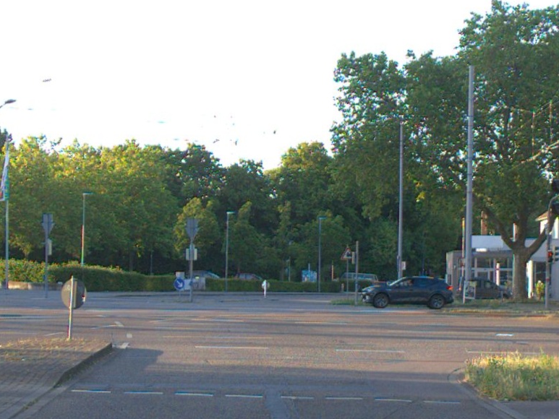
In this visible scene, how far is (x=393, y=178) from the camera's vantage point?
66140mm

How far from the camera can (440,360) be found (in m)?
22.9

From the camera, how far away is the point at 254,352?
2366 cm

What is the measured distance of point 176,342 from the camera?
85.5 ft

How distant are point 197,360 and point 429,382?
195 inches

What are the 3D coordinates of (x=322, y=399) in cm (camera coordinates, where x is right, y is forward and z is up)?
(58, 1554, -243)

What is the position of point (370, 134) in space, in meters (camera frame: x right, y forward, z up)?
(5.17, 66.28, 4.06)

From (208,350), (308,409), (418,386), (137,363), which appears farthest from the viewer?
(208,350)

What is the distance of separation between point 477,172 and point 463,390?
57.5m

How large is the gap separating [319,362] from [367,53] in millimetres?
48529

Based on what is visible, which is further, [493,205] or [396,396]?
[493,205]

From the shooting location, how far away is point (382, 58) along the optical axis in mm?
69549

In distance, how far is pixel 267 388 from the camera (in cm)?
1653

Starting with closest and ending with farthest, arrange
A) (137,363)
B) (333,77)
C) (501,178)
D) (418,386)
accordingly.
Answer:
(418,386)
(137,363)
(501,178)
(333,77)

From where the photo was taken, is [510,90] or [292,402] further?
[510,90]

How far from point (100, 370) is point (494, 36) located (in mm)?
48785

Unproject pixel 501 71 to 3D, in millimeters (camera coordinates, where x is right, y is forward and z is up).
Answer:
(12118, 64186, 7201)

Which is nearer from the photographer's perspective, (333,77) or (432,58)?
(333,77)

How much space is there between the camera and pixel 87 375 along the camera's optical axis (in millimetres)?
17745

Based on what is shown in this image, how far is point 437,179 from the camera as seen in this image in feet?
246

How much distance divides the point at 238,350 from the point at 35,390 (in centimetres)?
921

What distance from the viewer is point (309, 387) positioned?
55.5 ft

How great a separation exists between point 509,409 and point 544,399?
4.10 feet
